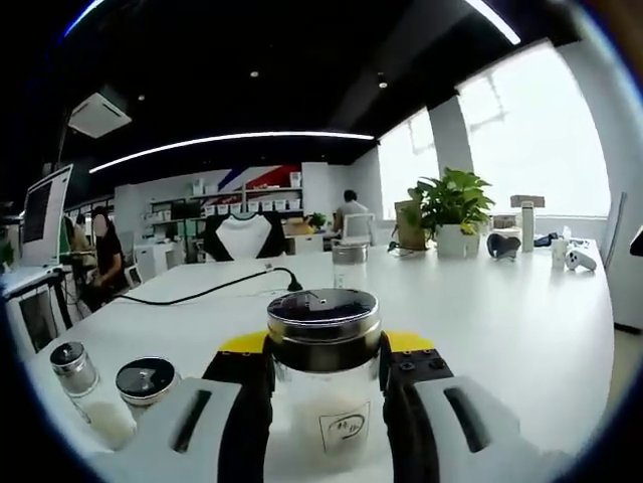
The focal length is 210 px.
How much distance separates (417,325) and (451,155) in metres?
2.814

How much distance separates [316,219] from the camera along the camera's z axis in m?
3.219

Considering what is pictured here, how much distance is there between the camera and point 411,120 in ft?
9.894

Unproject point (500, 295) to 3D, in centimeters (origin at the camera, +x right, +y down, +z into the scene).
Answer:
(35.4, 11.5, 31.5)

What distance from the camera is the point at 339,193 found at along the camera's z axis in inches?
209.75

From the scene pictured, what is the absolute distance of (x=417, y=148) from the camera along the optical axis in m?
3.042

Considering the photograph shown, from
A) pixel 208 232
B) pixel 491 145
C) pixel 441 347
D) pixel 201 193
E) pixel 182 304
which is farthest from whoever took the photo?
pixel 201 193

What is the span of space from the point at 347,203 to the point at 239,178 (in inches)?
130.91

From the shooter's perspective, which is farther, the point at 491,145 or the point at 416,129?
the point at 416,129

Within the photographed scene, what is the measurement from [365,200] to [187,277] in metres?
4.650

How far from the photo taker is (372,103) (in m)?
2.887

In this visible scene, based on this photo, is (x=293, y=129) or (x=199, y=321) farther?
(x=293, y=129)

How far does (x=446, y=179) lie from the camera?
76.5 cm

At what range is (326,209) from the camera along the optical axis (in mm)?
5200

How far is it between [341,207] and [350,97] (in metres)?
1.775

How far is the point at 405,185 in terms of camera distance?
138.54 inches

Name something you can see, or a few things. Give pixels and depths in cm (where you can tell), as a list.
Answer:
- potted plant (454,211): 71.2 cm
- black cable (200,293)
- white table (523,332)
- clear seasoning bottle (323,401)

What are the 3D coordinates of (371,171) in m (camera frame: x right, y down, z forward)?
(0.966, -1.521, 4.537)
